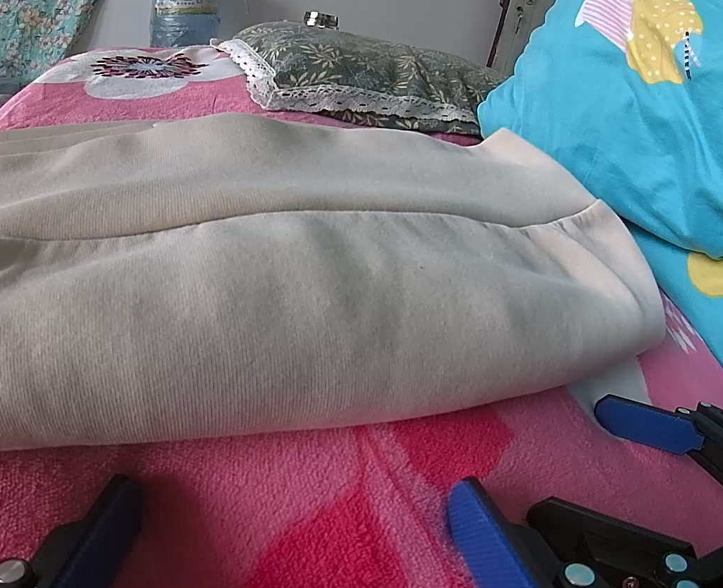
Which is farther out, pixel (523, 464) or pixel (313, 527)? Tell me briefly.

Pixel (523, 464) is deeper.

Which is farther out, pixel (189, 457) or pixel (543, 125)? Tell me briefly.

Pixel (543, 125) is deeper.

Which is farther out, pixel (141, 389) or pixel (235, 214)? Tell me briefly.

Pixel (235, 214) is deeper.

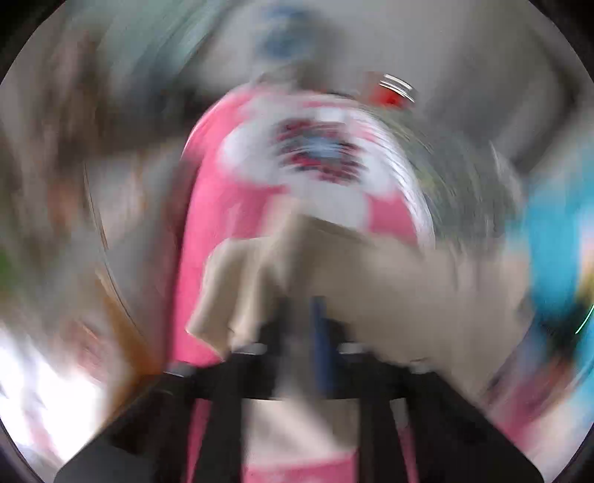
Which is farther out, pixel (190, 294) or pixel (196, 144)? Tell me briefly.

Pixel (196, 144) is deeper.

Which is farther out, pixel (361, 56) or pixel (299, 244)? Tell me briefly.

Pixel (361, 56) is deeper.

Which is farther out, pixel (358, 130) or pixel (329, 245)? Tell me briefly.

Pixel (358, 130) is deeper.

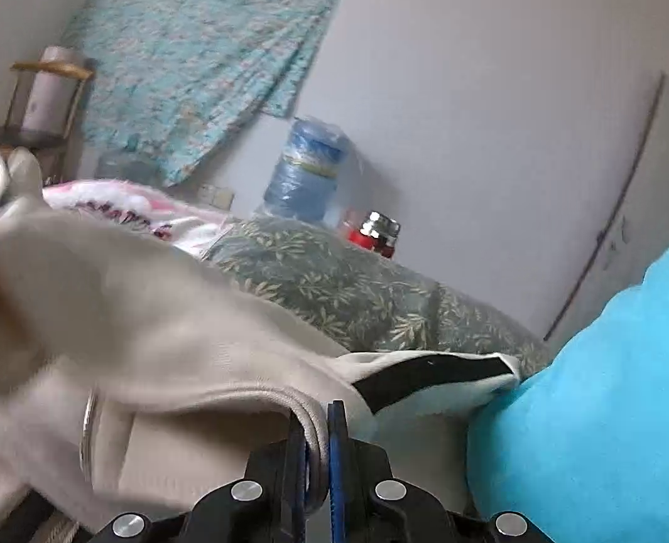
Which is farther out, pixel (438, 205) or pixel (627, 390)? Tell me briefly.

Pixel (438, 205) is deeper.

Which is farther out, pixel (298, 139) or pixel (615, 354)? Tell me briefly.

Pixel (298, 139) is deeper.

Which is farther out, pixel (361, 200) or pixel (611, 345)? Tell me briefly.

Pixel (361, 200) is deeper.

